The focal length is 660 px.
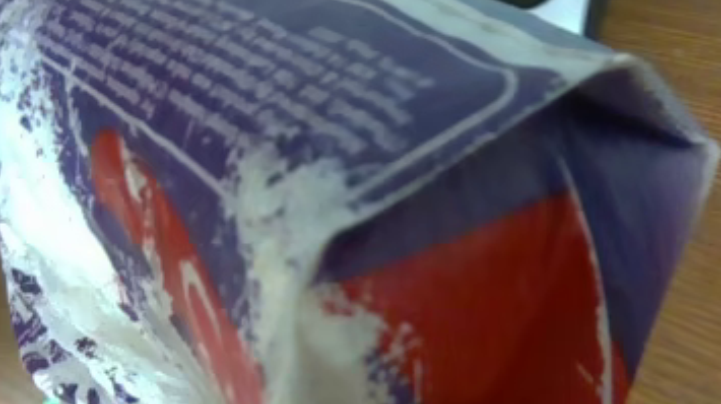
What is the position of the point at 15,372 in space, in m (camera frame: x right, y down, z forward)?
(-0.235, 0.116, 0.450)

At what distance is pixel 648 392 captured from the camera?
0.866 ft

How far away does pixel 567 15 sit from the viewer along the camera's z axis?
238mm

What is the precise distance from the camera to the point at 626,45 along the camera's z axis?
0.289m

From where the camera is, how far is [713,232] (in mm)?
261

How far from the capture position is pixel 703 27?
0.275 metres

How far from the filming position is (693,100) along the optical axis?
273mm

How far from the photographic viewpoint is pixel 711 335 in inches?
10.08

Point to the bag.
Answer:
(303, 260)

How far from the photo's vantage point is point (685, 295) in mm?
263
